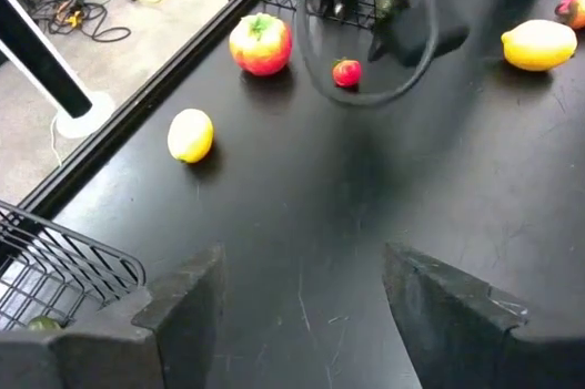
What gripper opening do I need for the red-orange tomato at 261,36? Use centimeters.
~7.8 cm
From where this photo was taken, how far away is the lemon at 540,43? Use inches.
~15.5 in
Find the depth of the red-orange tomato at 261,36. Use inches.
~17.4 in
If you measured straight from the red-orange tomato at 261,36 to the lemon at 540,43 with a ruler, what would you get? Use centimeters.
~31.5 cm
